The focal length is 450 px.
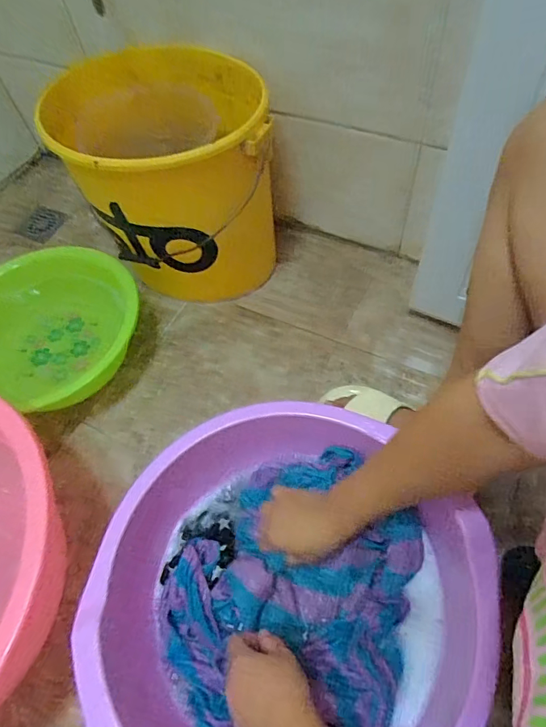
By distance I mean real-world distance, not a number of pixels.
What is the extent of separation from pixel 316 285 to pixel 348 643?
0.586 meters

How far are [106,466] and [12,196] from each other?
723 millimetres

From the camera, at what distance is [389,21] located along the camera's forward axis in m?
0.594

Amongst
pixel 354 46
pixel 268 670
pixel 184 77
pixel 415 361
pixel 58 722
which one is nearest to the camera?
pixel 268 670

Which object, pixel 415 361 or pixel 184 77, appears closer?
pixel 184 77

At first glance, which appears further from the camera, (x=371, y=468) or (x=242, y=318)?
(x=242, y=318)

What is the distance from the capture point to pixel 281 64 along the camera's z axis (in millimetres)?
655

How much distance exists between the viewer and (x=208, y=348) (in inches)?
31.26

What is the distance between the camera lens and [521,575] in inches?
22.72

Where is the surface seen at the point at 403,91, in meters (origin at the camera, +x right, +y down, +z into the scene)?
(0.184, -0.385, 0.641)

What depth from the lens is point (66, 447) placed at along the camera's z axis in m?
0.721

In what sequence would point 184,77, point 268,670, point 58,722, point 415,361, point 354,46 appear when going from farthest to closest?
point 415,361
point 184,77
point 354,46
point 58,722
point 268,670

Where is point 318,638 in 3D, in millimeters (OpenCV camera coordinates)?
(50, 307, 504)

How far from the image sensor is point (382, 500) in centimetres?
43.7

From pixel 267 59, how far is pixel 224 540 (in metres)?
0.678

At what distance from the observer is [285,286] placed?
83.6 centimetres

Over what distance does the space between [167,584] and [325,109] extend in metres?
0.696

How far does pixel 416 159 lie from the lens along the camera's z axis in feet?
2.291

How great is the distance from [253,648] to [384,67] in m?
0.738

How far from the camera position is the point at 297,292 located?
2.763 feet

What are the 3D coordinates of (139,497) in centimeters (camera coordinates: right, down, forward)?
(-15.0, 15.1, 51.0)

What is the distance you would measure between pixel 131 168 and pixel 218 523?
0.474m

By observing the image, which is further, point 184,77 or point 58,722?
point 184,77
